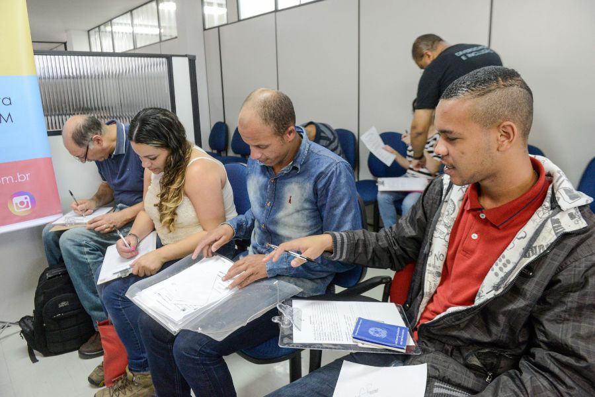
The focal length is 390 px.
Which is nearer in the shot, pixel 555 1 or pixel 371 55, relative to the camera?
pixel 555 1

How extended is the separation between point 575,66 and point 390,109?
137 centimetres

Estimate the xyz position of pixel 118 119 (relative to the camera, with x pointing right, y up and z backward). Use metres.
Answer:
(-1.17, 0.52, -2.56)

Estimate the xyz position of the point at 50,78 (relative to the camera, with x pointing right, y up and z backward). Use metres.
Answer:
(-1.43, 0.70, -2.28)

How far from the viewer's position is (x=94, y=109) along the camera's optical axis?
2.46 meters

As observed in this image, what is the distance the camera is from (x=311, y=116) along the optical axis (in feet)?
13.8

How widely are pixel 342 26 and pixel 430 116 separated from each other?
5.28 feet

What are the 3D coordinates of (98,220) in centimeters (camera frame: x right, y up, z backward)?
(-109, -12, -214)

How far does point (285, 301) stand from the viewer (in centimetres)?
119

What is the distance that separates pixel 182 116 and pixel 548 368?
2556 mm

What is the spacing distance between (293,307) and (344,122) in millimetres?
2986

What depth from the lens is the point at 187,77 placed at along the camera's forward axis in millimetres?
2758

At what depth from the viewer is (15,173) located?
6.75ft

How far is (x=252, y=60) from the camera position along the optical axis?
191 inches

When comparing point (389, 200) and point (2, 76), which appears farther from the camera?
point (389, 200)

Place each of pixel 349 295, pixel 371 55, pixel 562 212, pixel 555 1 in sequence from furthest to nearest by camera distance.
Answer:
pixel 371 55
pixel 555 1
pixel 349 295
pixel 562 212

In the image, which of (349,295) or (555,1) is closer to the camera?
(349,295)

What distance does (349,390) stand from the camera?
3.05 feet

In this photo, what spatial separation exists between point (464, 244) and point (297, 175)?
1.99 ft

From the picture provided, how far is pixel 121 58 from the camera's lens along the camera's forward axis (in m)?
2.47

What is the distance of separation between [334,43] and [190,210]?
272 cm

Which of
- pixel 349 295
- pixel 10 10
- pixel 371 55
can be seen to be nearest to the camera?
pixel 349 295

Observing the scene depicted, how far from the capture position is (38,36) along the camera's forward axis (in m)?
9.91
